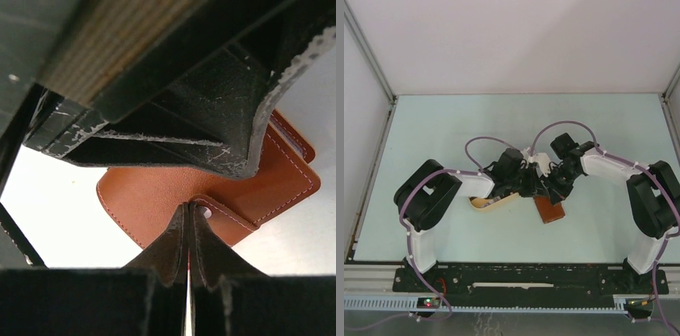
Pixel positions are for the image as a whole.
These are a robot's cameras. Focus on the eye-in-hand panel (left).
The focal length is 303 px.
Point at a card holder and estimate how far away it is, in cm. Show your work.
Location: (141, 196)
Edges: (118, 225), (314, 158)
Size in pixels = √((314 - 118)² + (225 - 158)²) = 207 px
Actual size ≈ 11.1 cm
Distance = focal length × actual size / size in pixels = 303 × 11.1 / 207 = 16.2 cm
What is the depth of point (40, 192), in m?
0.226
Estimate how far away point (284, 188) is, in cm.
13.4
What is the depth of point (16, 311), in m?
0.029
